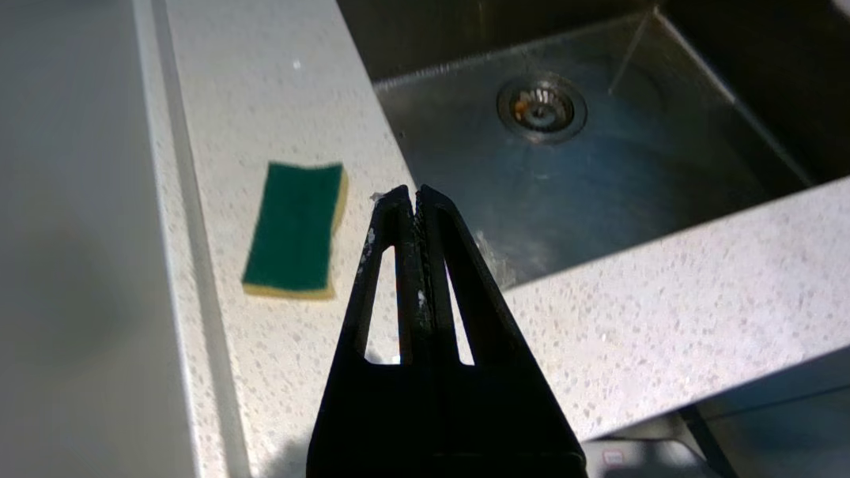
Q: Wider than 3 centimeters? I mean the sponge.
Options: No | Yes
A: Yes
